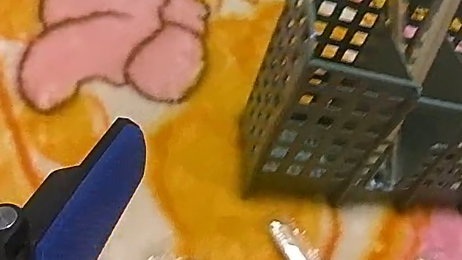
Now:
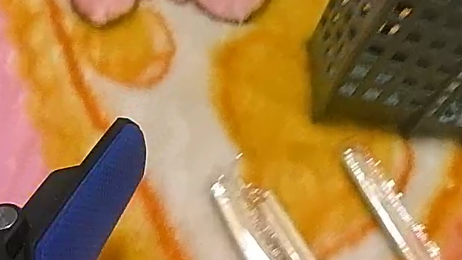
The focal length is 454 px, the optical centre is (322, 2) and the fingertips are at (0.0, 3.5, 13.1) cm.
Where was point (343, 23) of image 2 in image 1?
[263, 106]
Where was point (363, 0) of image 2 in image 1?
[276, 87]
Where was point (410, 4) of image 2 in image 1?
[315, 94]
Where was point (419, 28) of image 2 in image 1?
[328, 113]
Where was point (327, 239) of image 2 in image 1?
out of view
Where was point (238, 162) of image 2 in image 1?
[170, 238]
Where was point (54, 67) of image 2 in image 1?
[6, 153]
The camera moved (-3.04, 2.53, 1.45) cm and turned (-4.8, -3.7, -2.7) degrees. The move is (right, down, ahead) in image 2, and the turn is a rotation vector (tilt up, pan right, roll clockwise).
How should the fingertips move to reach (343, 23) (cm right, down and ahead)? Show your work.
In image 1: (263, 106)
Lens distortion: small
Without the rotation = (263, 106) rotated by (4.8, 3.7, 2.7) degrees = (289, 64)
Parallax in x = 289 − 343 = -54 px
Pixels from centre = 289 − 322 = -33 px
Depth = (focal length × move right − pixels from centre × move ahead) ÷ parallax = (454 × (-3.04) − (-33) × 1.45) ÷ (-54) = (-1380.16 − (-47.85)) ÷ (-54) = -1332.31 ÷ (-54) = 24.7 cm
Right of the camera = (x − centre x) × depth ÷ focal length = (343 − 322) × 24.7 ÷ 454 = 1.1 cm
Down from the camera = (y − centre y) × depth ÷ focal length = (23 − 2) × 24.7 ÷ 454 = 1.1 cm
From the fingertips = (right, down, depth) − fingertips = (1.1, 1.1, 24.7) − (0.0, 3.5, 13.1) = (1.1, -2.4, 11.6) cm
Is that point where the fingertips would close? no
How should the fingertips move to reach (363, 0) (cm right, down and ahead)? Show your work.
In image 1: (276, 87)
Lens distortion: small
Without the rotation = (276, 87) rotated by (4.8, 3.7, 2.7) degrees = (303, 46)
Parallax in x = 303 − 363 = -60 px
Pixels from centre = 303 − 322 = -19 px
Depth = (focal length × move right − pixels from centre × move ahead) ÷ parallax = (454 × (-3.04) − (-19) × 1.45) ÷ (-60) = (-1380.16 − (-27.55)) ÷ (-60) = -1352.61 ÷ (-60) = 22.5 cm
Right of the camera = (x − centre x) × depth ÷ focal length = (363 − 322) × 22.5 ÷ 454 = 2.0 cm
Down from the camera = (y − centre y) × depth ÷ focal length = (0 − 2) × 22.5 ÷ 454 = -0.1 cm
From the fingertips = (right, down, depth) − fingertips = (2.0, -0.1, 22.5) − (0.0, 3.5, 13.1) = (2.0, -3.6, 9.4) cm
Is that point where the fingertips would close? no
